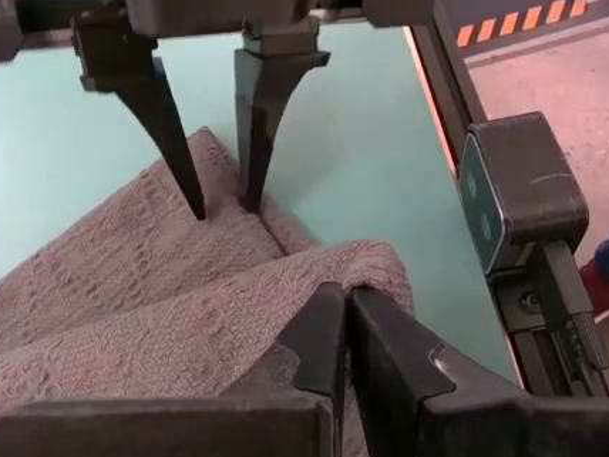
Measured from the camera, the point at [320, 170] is 9.3 in away.
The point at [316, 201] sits 9.0 in from the camera.
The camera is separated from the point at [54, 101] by 13.0 in.
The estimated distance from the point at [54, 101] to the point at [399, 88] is 9.7 in.
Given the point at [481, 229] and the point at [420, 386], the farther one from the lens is the point at [481, 229].
